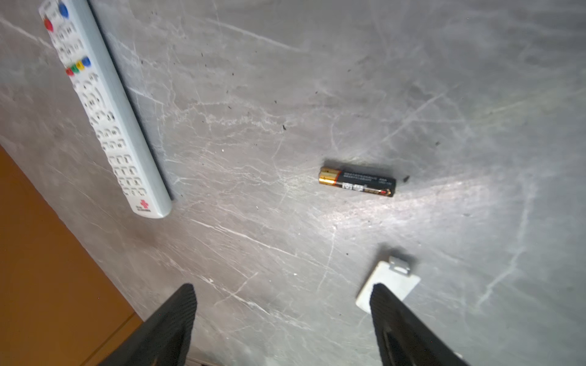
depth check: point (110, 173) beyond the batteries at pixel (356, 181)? Yes
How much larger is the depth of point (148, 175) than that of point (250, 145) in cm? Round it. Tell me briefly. Close to 4 cm.
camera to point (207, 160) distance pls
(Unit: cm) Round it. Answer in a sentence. It's 18 cm away.
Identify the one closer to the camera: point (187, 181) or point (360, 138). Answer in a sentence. That's point (360, 138).
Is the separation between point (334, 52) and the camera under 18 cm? Yes
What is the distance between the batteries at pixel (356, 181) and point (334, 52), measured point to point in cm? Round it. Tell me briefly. Looks like 7 cm.
